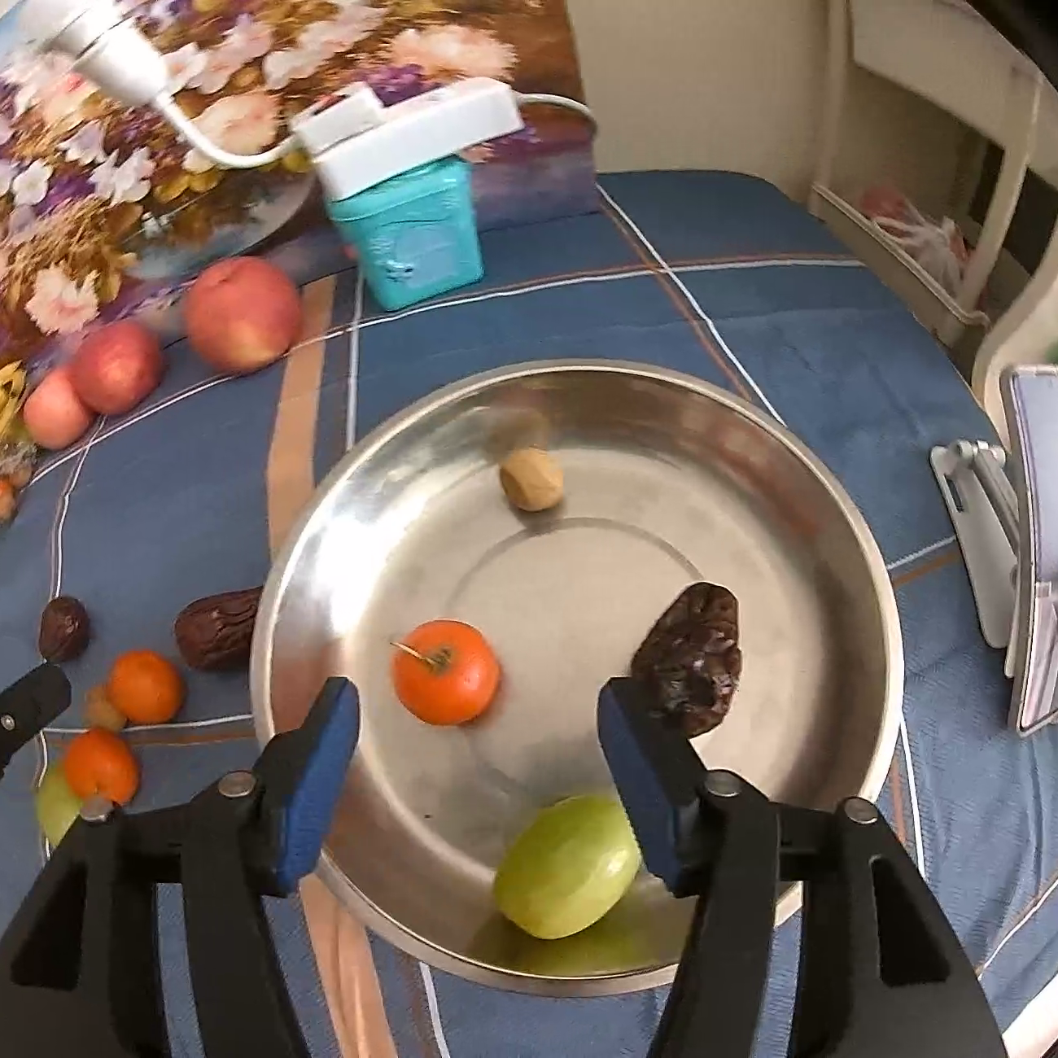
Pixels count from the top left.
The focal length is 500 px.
### distance from camera to the steel bowl located at x=687, y=487?
(a) 19 cm (b) 40 cm
(a) 19 cm

### Which of the small tan fruit located at x=528, y=475 or the green fruit located at x=574, y=861 is the shorter distance from the camera?
(a) the small tan fruit (b) the green fruit
(b) the green fruit

